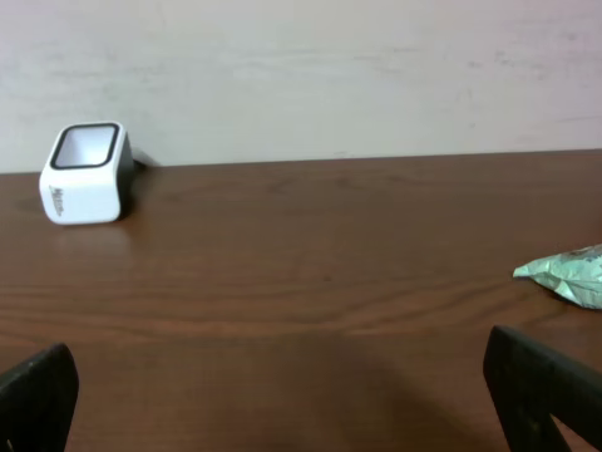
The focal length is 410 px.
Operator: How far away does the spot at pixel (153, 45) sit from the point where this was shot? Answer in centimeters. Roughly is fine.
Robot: Roughly 52 centimeters.
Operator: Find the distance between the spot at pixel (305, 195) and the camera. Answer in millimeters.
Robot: It's 521 millimeters away.
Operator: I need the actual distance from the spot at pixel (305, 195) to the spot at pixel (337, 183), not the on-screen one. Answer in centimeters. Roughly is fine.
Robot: Roughly 5 centimeters in a straight line.
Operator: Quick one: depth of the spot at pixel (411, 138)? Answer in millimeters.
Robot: Its depth is about 609 millimeters.
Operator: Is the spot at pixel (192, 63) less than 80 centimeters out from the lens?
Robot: Yep
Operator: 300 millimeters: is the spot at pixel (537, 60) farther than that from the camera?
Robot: Yep
